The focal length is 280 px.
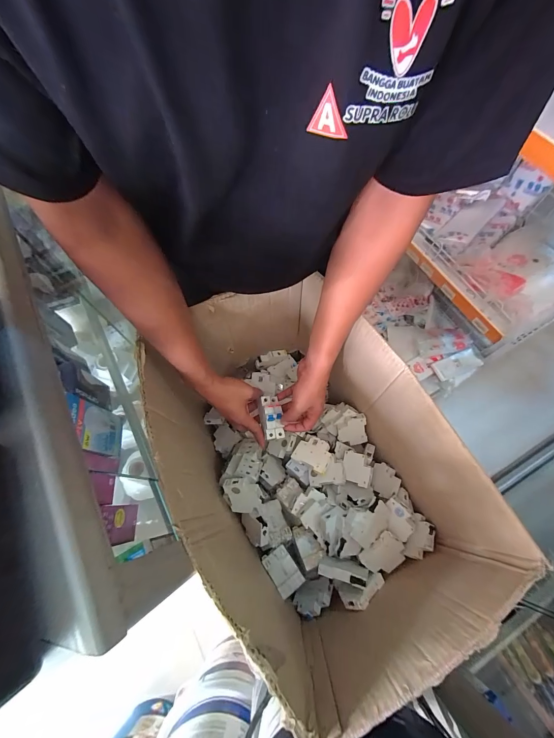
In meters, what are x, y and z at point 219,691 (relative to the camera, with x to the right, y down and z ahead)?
(-0.146, 0.846, 0.696)

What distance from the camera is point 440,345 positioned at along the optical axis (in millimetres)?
1242

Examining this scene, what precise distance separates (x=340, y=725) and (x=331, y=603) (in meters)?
0.28

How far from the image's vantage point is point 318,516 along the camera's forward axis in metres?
0.55

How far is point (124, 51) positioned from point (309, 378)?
1.286ft

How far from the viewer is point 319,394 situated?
0.49 meters

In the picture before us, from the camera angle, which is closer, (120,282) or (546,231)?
(120,282)

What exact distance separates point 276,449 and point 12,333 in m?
0.51

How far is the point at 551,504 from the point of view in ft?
3.18

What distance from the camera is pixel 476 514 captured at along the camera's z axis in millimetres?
389

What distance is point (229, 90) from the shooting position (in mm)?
186

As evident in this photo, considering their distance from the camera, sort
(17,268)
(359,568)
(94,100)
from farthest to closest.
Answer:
(359,568)
(17,268)
(94,100)

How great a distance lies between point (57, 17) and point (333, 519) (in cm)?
63.7

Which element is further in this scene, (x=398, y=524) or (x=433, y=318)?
(x=433, y=318)

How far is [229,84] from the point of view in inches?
7.25

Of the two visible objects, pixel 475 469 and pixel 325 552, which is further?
pixel 325 552

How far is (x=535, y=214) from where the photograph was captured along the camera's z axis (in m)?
0.91

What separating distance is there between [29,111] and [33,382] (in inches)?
7.13

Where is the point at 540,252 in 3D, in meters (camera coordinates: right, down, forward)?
(0.775, -0.334, 0.822)

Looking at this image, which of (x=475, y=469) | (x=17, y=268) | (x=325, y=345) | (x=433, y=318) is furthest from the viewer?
(x=433, y=318)

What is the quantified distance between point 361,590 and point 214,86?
66.0 cm

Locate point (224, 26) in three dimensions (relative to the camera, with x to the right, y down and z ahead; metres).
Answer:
(-0.026, -0.178, 0.162)

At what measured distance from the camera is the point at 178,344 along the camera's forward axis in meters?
0.41
